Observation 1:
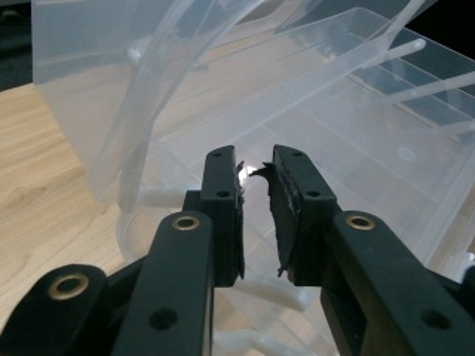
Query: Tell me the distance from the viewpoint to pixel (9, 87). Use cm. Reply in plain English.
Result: Depth: 138.0 cm.
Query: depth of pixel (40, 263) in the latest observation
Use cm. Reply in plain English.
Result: 27.9 cm, roughly.
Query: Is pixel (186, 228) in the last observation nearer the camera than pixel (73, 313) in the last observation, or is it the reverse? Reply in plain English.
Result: Pixel (73, 313) in the last observation, I think.
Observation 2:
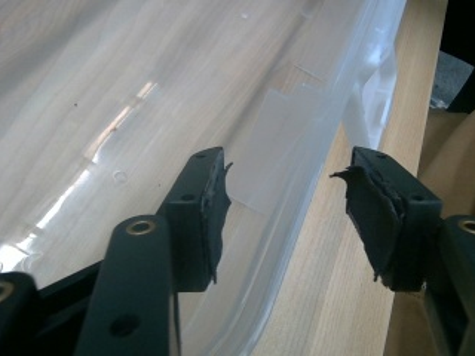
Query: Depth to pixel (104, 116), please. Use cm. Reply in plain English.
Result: Close to 19.4 cm.
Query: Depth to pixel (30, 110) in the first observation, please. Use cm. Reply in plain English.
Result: Looks like 39.8 cm.
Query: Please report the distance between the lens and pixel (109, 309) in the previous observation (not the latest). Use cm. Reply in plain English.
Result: About 6.2 cm.
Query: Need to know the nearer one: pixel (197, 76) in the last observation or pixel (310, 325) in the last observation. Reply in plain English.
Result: Closer: pixel (310, 325) in the last observation
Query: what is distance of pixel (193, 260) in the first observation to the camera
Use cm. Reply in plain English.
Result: It's roughly 6.4 cm from the lens.
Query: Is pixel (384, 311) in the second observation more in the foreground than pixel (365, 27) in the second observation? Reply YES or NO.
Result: NO.
